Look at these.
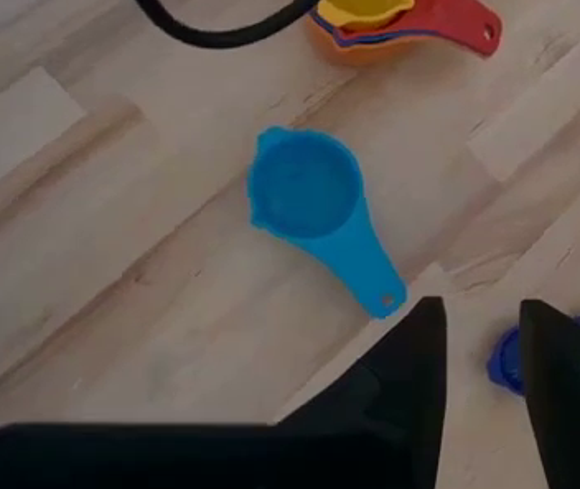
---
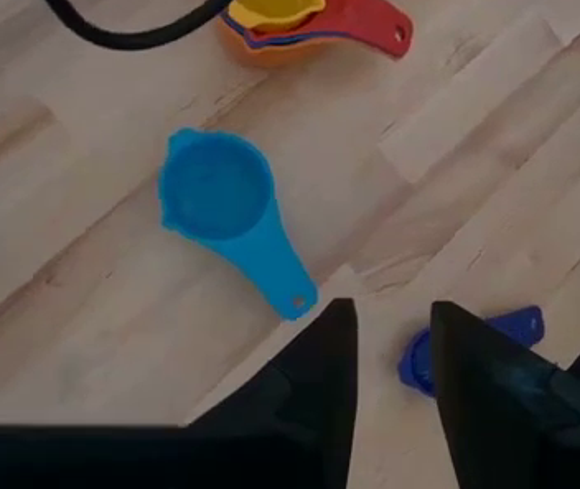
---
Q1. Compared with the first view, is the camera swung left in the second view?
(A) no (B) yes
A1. A

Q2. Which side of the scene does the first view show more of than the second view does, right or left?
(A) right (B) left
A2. B

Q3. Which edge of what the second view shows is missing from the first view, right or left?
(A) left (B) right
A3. B

